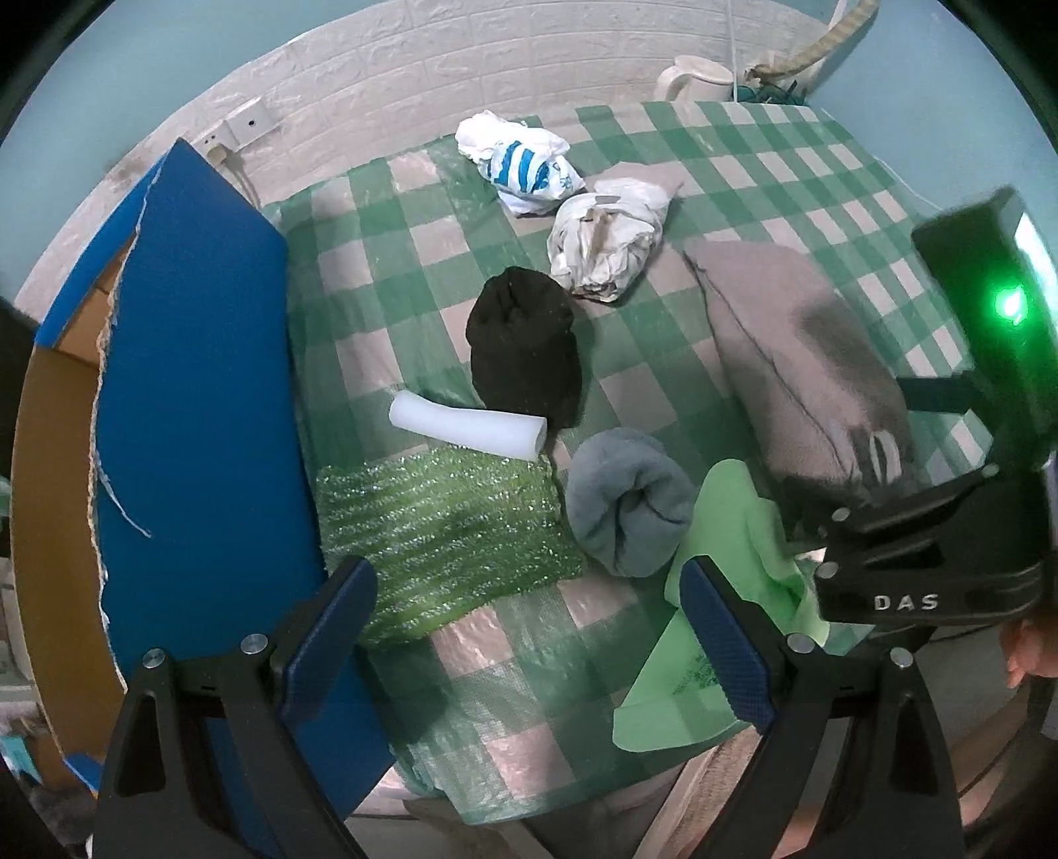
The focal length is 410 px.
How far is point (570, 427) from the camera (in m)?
0.19
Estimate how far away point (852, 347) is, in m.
0.16
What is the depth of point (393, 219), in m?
0.22
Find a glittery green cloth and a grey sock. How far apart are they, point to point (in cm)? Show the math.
Glittery green cloth: at (457, 529), depth ~ 16.0 cm
Grey sock: at (629, 499), depth ~ 15.3 cm
Difference in the image plane ~ 6.9 cm
Depth difference = 16.0 - 15.3 = 0.7 cm
Straight-line distance = sqrt(difference in the image plane**2 + depth difference**2) = sqrt(6.9**2 + 0.7**2) = 6.9 cm
